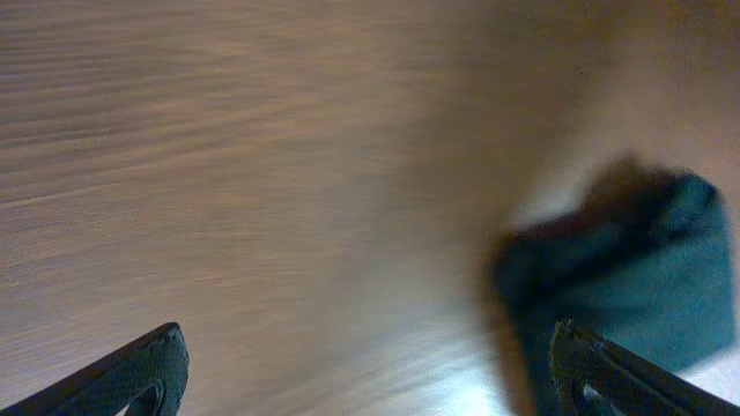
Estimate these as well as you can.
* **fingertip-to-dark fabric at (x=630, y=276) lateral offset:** 17 centimetres to the right
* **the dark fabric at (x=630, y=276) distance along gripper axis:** 12 centimetres
